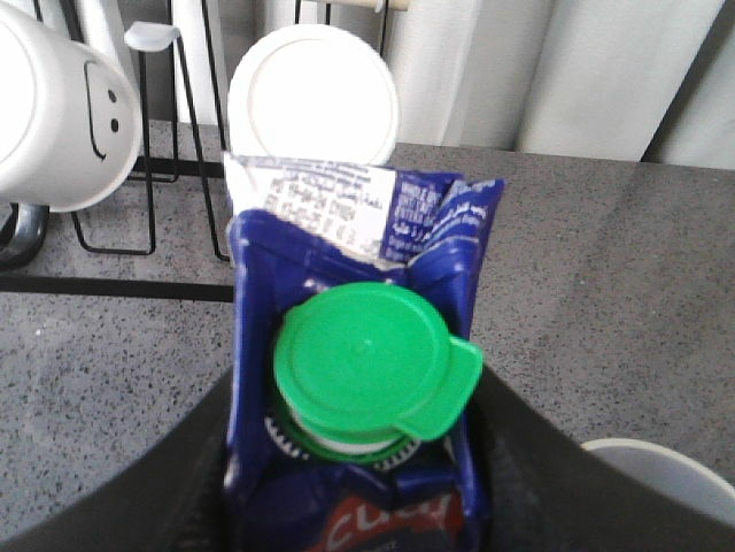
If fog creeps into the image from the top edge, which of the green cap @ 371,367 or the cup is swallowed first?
the cup
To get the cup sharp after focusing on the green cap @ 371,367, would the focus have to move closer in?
no
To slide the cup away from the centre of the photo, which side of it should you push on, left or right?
right
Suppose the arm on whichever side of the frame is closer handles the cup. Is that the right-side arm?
no
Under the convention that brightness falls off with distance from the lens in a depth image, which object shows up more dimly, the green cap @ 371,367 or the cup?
the cup
